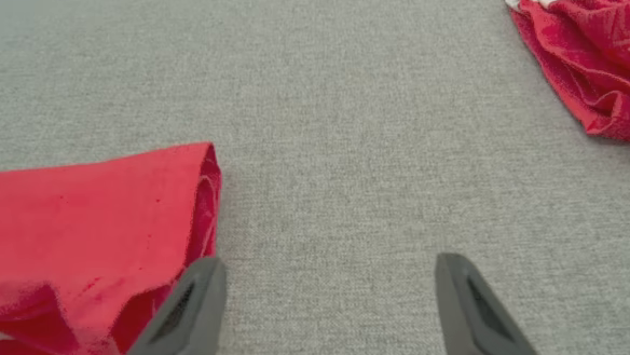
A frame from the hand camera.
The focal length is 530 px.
1. i need the depth for point x=570, y=338
(in centimetres)
15.4 cm
2. Which lies at a shorter distance from the camera: point x=33, y=325 or point x=319, y=121?
point x=33, y=325
3. Checking: how far is point x=475, y=5 from my camera right now? (in centimetres)
31.8 cm
4. Say the depth of point x=216, y=94. (in centimetres)
25.8 cm
5. what depth is point x=19, y=326 at
(in centimetres)
15.4 cm
